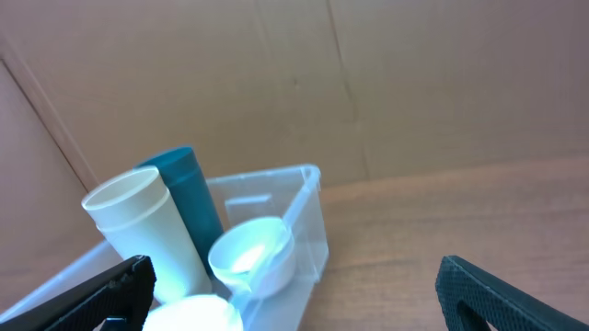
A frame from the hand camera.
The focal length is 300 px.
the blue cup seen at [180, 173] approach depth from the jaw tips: 308 mm
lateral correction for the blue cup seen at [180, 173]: 160 mm to the left
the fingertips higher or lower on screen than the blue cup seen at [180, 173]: lower
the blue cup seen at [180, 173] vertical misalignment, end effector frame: 117 mm down
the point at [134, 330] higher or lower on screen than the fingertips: lower
